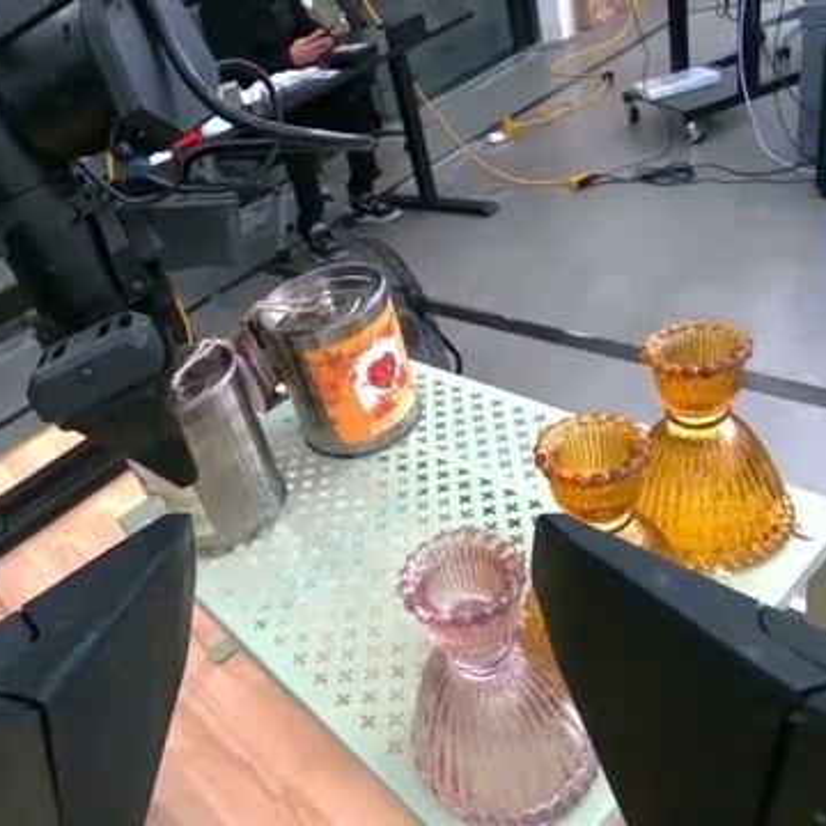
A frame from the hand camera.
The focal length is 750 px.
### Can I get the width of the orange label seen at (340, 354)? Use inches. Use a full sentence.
Side to side, the width of the orange label seen at (340, 354) is about 2 in.

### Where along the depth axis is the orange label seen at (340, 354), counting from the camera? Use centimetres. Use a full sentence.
The z-distance from the camera to the orange label seen at (340, 354) is 40 cm.

